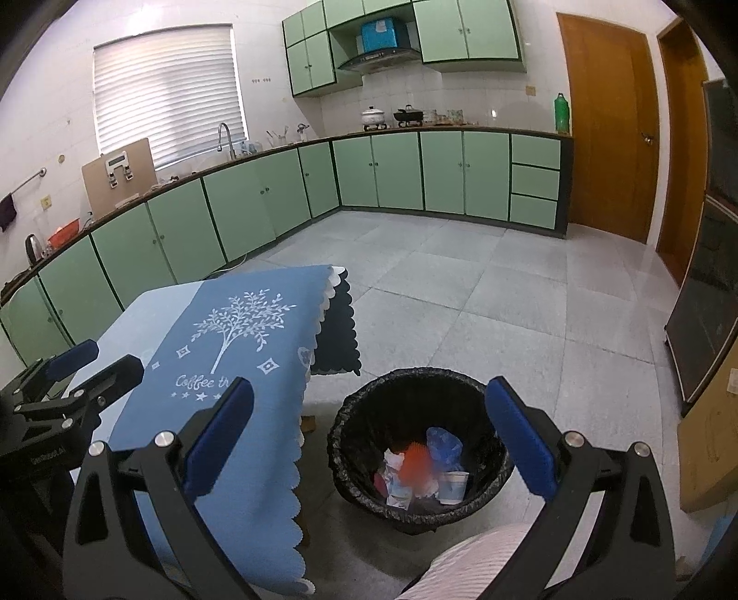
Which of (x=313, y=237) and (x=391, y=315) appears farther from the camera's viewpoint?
(x=313, y=237)

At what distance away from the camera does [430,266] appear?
1586 millimetres

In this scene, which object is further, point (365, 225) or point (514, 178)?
point (365, 225)

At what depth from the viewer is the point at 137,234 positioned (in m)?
1.28

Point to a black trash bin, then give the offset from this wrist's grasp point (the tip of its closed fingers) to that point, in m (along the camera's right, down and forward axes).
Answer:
(418, 406), offset (0.108, 0.204, 0.486)

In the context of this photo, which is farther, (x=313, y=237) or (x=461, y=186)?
(x=313, y=237)

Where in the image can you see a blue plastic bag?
[443, 443]

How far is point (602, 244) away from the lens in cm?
160.2

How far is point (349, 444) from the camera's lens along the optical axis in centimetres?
50.3

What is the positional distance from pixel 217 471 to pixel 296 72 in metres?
3.35

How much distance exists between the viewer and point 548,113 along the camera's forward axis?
161.0 cm

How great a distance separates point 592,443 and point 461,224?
6.030 ft

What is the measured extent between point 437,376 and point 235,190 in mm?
1928

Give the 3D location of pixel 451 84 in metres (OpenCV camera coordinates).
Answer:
(0.733, -1.978, 1.930)

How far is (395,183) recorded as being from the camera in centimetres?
230.6

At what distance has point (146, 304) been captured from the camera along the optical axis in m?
0.57

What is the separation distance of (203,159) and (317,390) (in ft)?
6.48

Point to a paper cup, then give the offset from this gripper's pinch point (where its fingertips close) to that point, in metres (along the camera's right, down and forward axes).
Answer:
(452, 487), offset (0.171, 0.352, 0.355)

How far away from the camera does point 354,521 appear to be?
1.824 feet

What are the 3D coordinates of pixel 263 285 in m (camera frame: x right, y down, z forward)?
(-0.224, -0.037, 0.562)
